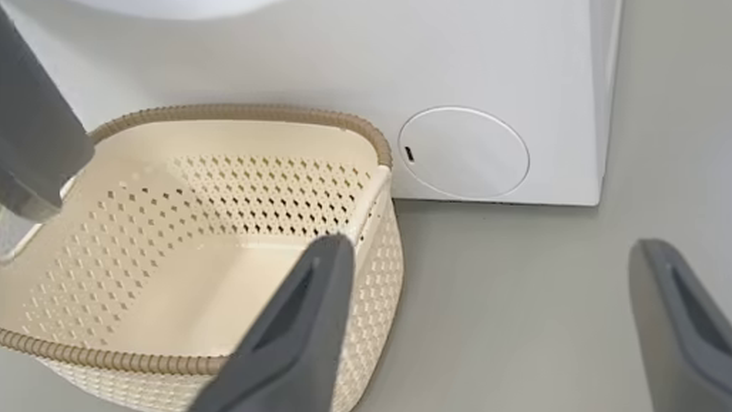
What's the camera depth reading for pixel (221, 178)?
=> 62.5 cm
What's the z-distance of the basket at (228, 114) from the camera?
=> 57.7 cm
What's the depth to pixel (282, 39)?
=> 50.9 cm
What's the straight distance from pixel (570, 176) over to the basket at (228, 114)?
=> 27.5 cm
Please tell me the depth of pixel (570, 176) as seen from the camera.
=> 53.1 cm
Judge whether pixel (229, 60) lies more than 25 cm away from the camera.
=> yes
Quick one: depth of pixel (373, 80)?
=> 51.4 cm
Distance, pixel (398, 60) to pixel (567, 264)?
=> 20.8 cm
